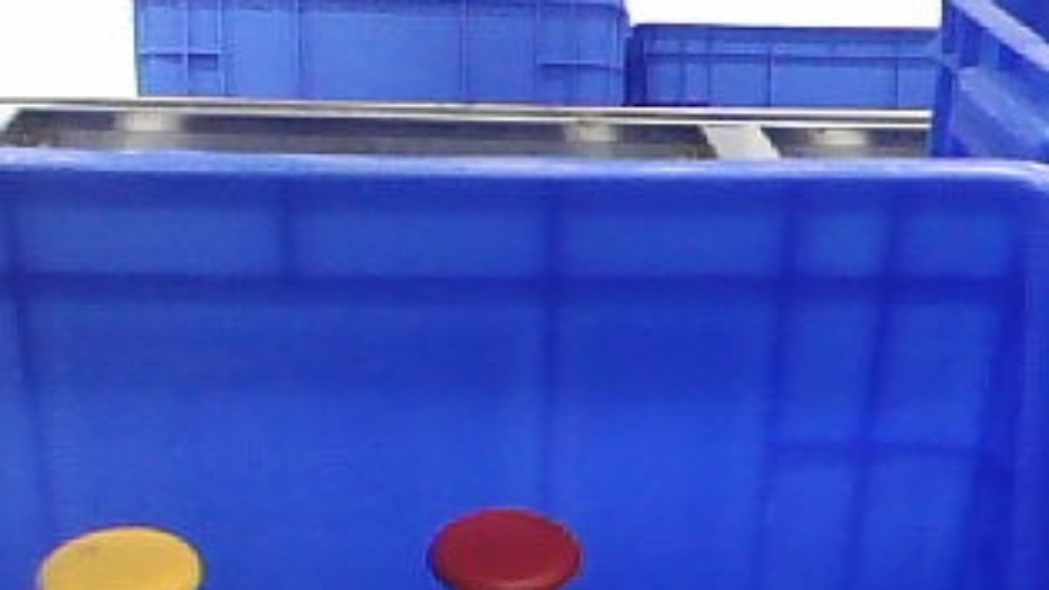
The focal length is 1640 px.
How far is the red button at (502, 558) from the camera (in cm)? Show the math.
Real span ≈ 3.7 cm
Opposite edges: (430, 558), (581, 558)
Apparent span = 581 - 430 = 151 px
Distance = focal length · real span / apparent span = 1640 · 3.7 / 151 = 40.2 cm
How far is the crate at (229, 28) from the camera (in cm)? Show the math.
Real span ≈ 33.9 cm
Opposite edges: (134, 24), (623, 35)
Apparent span = √((623 - 134)² + (35 - 24)²) = 489 px
Distance = focal length · real span / apparent span = 1640 · 33.9 / 489 = 113.7 cm
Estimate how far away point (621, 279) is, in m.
0.43
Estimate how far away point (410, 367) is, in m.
0.43
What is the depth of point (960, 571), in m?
0.47
